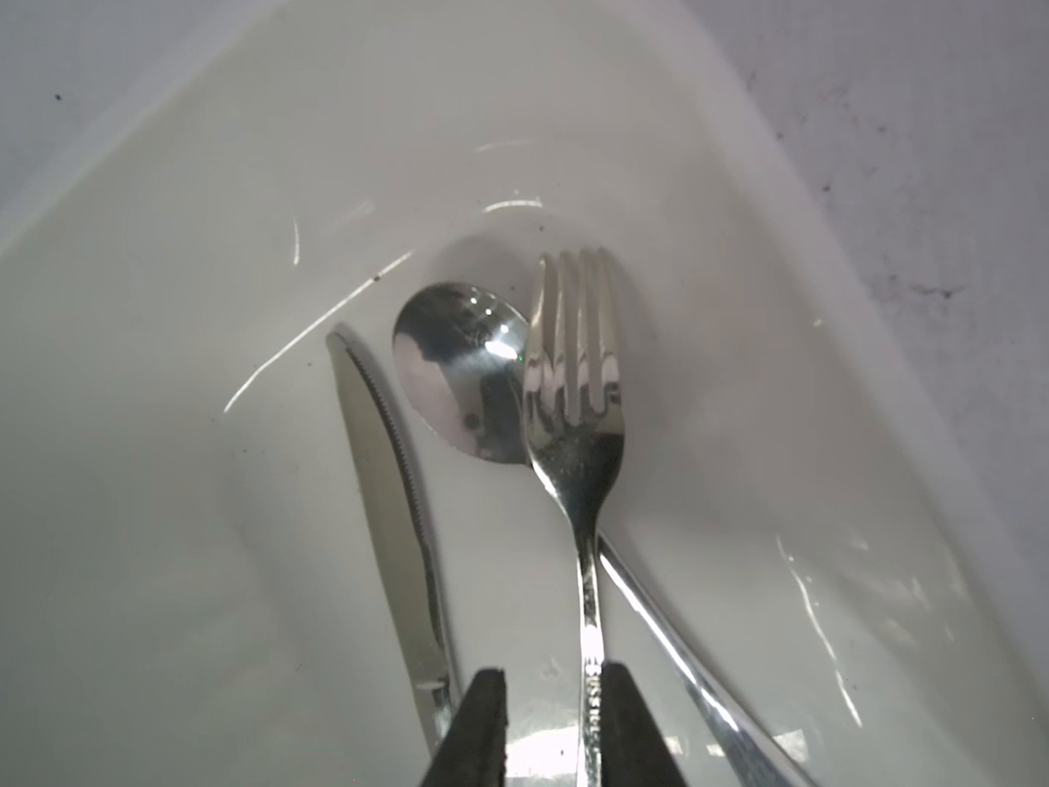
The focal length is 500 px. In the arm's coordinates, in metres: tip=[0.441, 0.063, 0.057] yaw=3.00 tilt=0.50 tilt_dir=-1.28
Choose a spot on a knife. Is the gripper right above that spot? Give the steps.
Knife: pixel (373, 434)
Going straight down, the gripper lands at: (571, 613)
Error right in the picture ≈ -0.054 m
Error up in the picture ≈ 0.043 m
Picture right, in the arm's axes = (cos(yaw), sin(yaw)) = (cos(3.00), sin(3.00)) = (-0.990, 0.141)
Picture up, in the arm's axes = (-sin(yaw), cos(yaw)) = (-0.141, -0.990)
Move = error right * picture right + error up * picture up = -0.054 * (-0.990, 0.141) + 0.043 * (-0.141, -0.990) = (0.047, -0.050) m
New position = tip + move = (0.441, 0.063) + (0.047, -0.050) = (0.488, 0.013) m
Length of the move = sqrt(0.047^2 + (-0.050)^2) = 0.069 m
Lined up (within 0.02 m)? 0.069 >= 0.02, so no
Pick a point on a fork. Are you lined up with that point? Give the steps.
Fork: pixel (571, 416)
Going straight down, the gripper lands at: (571, 613)
Error right in the picture ≈ 0.002 m
Error up in the picture ≈ 0.048 m
Picture right, in the arm's axes = (cos(yaw), sin(yaw)) = (cos(3.00), sin(3.00)) = (-0.990, 0.141)
Picture up, in the arm's axes = (-sin(yaw), cos(yaw)) = (-0.141, -0.990)
Move = error right * picture right + error up * picture up = 0.002 * (-0.990, 0.141) + 0.048 * (-0.141, -0.990) = (-0.009, -0.047) m
New position = tip + move = (0.441, 0.063) + (-0.009, -0.047) = (0.432, 0.016) m
Length of the move = sqrt((-0.009)^2 + (-0.047)^2) = 0.048 m
Lined up (within 0.02 m)? 0.048 >= 0.02, so no
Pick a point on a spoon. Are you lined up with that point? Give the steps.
Spoon: pixel (458, 339)
Going straight down, the gripper lands at: (571, 613)
Error right in the picture ≈ -0.024 m
Error up in the picture ≈ 0.065 m
Picture right, in the arm's axes = (cos(yaw), sin(yaw)) = (cos(3.00), sin(3.00)) = (-0.990, 0.141)
Picture up, in the arm's axes = (-sin(yaw), cos(yaw)) = (-0.141, -0.990)
Move = error right * picture right + error up * picture up = -0.024 * (-0.990, 0.141) + 0.065 * (-0.141, -0.990) = (0.015, -0.068) m
New position = tip + move = (0.441, 0.063) + (0.015, -0.068) = (0.456, -0.005) m
Length of the move = sqrt(0.015^2 + (-0.068)^2) = 0.070 m
Lined up (within 0.02 m)? 0.070 >= 0.02, so no
